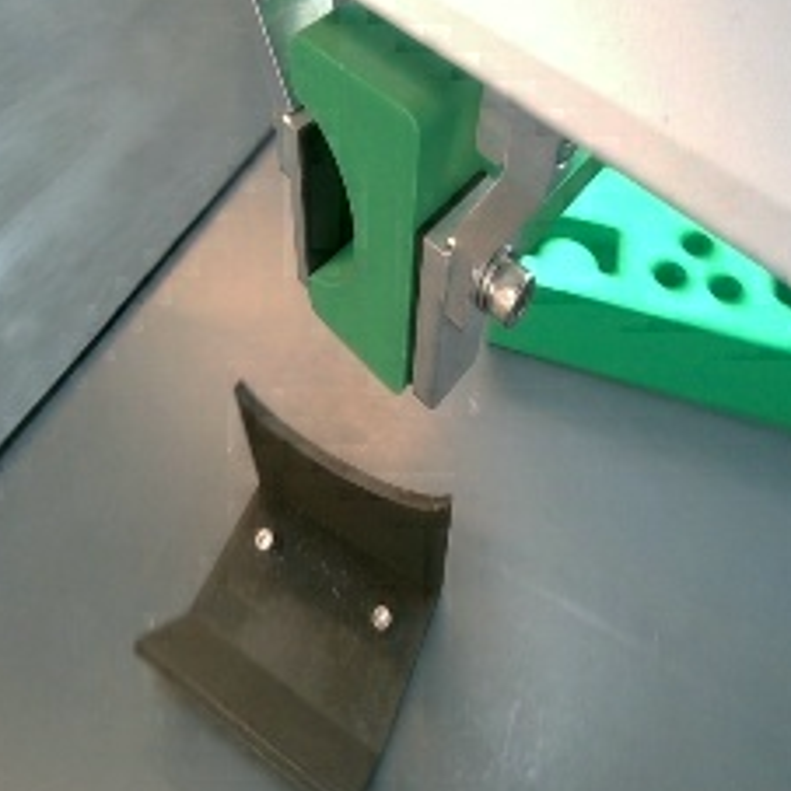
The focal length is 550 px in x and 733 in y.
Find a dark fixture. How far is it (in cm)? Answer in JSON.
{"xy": [306, 603], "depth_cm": 29.8}
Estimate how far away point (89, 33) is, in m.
0.432
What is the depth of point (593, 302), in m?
0.335
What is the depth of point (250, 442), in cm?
30.6
